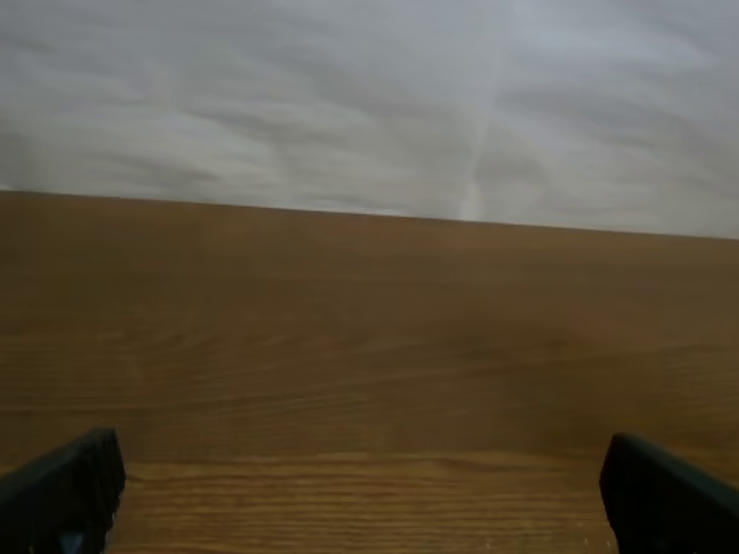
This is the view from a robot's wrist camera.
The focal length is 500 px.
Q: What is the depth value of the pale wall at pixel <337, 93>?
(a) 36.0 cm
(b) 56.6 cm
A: (b)
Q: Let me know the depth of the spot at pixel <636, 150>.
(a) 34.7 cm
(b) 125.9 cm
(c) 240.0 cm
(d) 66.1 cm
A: (d)
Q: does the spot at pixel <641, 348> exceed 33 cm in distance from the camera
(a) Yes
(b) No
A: (a)
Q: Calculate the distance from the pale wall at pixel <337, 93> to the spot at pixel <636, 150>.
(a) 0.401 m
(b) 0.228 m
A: (a)
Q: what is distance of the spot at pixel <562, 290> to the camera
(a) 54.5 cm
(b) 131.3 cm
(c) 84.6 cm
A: (a)
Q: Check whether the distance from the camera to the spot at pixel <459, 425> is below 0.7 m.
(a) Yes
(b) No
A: (a)
